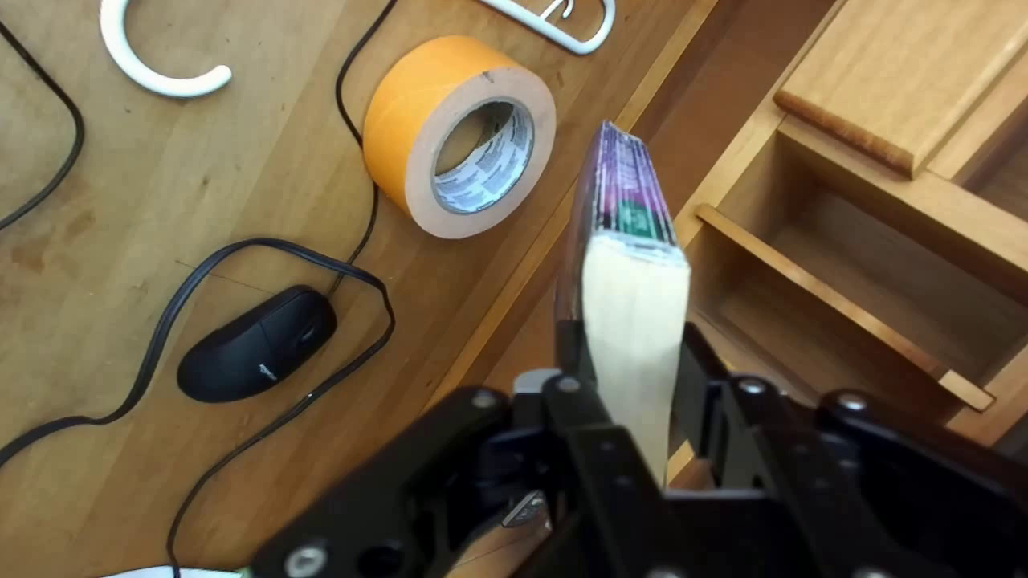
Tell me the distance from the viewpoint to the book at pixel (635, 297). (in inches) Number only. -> 6.5
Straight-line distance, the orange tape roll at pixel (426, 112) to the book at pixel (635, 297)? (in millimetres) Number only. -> 203
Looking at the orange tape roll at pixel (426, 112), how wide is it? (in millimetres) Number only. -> 124
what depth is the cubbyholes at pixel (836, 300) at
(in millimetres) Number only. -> 331
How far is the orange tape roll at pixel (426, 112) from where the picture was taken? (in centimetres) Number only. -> 32.2
